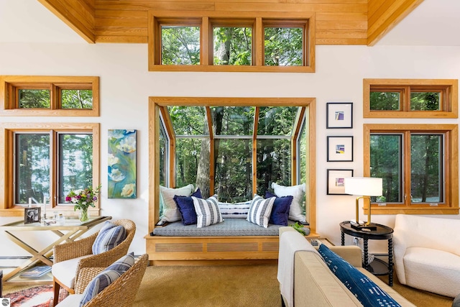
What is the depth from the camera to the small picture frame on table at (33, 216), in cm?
273.0
